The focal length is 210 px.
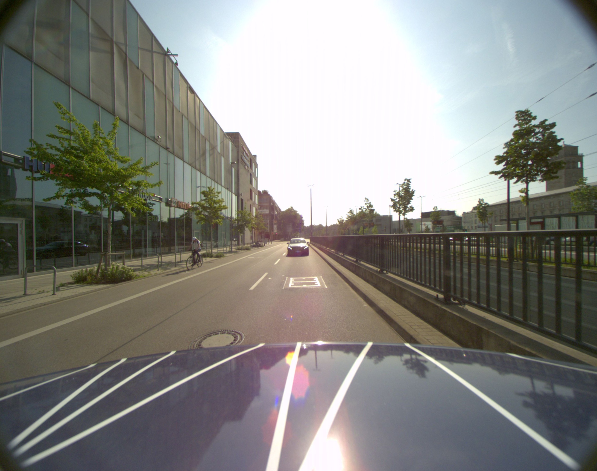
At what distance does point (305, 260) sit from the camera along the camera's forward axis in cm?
1440

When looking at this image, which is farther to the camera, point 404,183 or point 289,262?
point 404,183

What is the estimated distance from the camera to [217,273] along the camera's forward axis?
1034 cm

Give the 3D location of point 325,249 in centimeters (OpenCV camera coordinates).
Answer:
(210, 97, 1723)

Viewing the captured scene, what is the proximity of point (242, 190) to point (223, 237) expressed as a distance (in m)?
13.3

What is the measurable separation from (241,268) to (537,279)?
39.6 feet

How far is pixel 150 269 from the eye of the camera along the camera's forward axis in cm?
1173

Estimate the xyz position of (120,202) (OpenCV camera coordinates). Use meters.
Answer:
(-6.75, -1.32, 7.88)

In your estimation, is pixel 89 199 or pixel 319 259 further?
pixel 319 259

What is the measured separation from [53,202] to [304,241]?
17.1 metres

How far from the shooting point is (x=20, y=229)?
8.45 metres

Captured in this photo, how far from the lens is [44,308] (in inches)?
218

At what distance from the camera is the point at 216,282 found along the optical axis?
8343 mm

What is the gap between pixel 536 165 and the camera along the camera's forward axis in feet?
26.5

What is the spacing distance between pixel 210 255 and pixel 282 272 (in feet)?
36.9

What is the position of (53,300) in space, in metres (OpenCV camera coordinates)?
(-7.19, 1.84, 6.13)

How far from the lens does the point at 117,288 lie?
7.63 metres

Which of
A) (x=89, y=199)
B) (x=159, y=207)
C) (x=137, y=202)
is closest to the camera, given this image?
(x=89, y=199)

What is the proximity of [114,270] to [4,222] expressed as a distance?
14.5ft

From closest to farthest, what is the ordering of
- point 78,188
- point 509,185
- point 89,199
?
1. point 78,188
2. point 89,199
3. point 509,185

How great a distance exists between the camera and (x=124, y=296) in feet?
21.8

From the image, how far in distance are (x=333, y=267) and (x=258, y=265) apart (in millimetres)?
5328

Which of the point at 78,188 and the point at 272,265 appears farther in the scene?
the point at 272,265
